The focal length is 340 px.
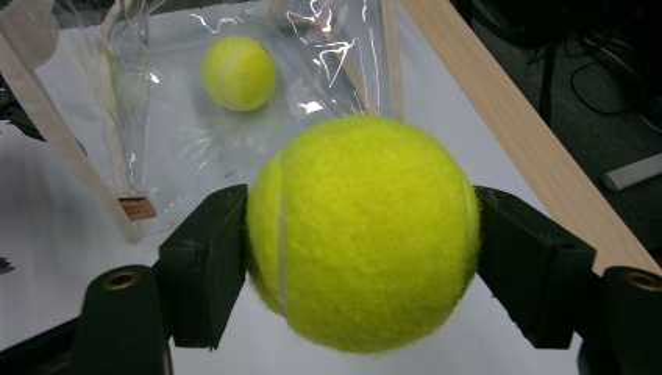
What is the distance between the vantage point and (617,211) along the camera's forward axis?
1.13 m

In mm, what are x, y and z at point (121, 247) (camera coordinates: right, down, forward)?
(-167, 48, 270)

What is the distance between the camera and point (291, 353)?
0.832ft

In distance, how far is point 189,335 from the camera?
7.0cm

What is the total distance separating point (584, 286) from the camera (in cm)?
6.7

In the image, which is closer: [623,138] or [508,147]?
[508,147]

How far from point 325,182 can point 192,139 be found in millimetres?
279

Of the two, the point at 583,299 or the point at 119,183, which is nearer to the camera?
the point at 583,299

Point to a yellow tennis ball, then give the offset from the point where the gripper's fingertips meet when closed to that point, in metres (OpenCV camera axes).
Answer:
(363, 230), offset (-0.002, 0.003, -0.041)

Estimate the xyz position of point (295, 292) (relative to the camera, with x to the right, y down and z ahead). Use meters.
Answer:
(-0.008, 0.024, 0.076)

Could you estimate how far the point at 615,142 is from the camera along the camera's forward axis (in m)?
1.26

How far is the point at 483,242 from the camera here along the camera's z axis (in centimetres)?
8.8

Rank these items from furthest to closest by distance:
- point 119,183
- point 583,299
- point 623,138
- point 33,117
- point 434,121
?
point 623,138 → point 434,121 → point 119,183 → point 33,117 → point 583,299

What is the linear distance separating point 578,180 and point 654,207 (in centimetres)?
114.4

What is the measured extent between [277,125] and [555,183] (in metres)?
0.31

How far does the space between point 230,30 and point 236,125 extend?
0.13 meters

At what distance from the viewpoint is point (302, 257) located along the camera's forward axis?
74mm

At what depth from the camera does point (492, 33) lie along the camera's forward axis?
1443mm
